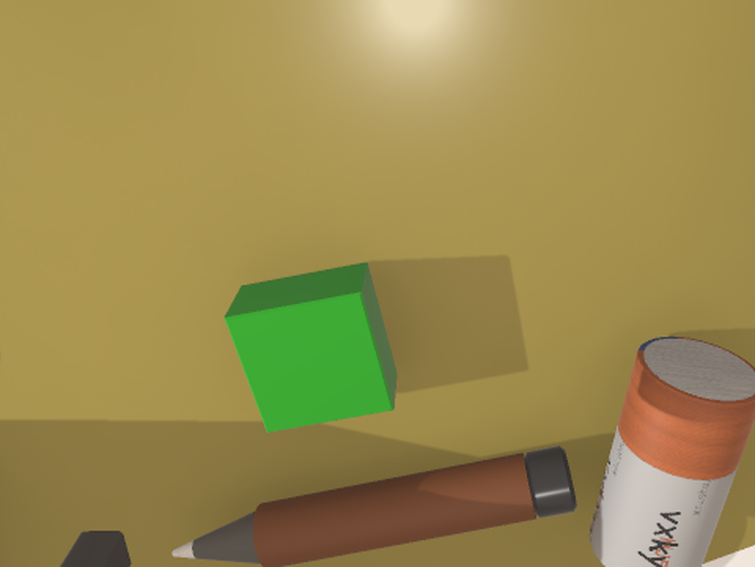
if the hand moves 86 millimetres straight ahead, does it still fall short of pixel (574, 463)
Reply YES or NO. NO.
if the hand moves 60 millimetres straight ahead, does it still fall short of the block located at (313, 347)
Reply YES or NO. NO.
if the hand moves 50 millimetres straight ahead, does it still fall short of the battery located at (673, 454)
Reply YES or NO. NO.
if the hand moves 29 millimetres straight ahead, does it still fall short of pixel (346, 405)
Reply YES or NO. YES.
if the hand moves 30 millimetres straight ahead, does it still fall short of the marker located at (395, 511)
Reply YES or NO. YES.
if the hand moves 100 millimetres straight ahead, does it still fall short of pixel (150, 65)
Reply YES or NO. NO.
